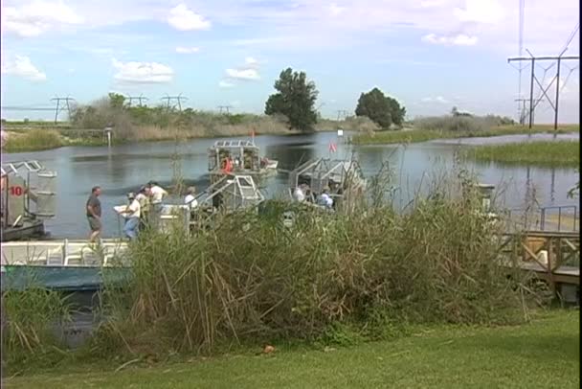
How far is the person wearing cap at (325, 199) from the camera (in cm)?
1230.9
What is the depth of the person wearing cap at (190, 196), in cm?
1193.8
